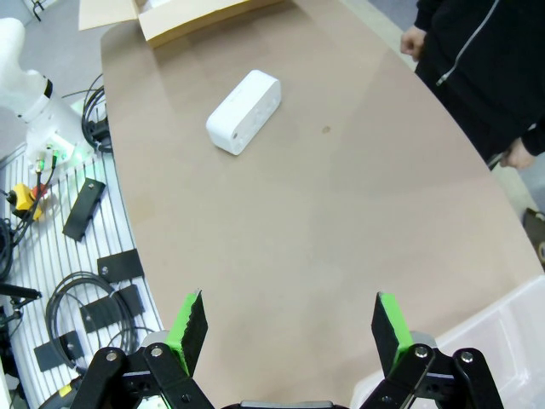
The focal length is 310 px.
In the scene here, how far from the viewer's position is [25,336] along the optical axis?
1.749 ft

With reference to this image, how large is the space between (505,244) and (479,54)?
1.210ft

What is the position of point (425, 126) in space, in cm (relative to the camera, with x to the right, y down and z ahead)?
(27.3, -15.0, 49.1)

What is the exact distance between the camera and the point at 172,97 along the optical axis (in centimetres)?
54.9

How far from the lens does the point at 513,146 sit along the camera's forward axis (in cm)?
56.3

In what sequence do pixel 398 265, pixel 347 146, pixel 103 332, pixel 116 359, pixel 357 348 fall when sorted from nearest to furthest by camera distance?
pixel 116 359 → pixel 357 348 → pixel 398 265 → pixel 347 146 → pixel 103 332

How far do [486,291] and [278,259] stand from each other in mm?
333

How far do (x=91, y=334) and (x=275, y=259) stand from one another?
0.438 m

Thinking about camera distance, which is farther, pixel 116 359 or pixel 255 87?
pixel 255 87

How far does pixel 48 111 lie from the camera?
56.3cm

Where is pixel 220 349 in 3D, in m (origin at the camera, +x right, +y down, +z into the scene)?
(-0.073, 0.192, 0.392)

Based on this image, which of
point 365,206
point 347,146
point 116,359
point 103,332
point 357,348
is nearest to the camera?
point 116,359

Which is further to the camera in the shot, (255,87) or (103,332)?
(103,332)

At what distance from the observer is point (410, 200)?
0.447 m

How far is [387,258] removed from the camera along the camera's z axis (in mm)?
420

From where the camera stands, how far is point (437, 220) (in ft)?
1.419

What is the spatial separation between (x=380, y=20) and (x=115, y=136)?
80.42 inches

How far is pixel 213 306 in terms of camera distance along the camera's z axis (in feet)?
1.356

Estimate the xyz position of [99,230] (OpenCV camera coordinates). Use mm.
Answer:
(-393, 45, 622)

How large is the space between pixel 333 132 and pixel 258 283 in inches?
10.69

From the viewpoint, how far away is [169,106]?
543mm

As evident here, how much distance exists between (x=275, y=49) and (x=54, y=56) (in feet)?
8.970

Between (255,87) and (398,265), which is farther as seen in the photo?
(255,87)
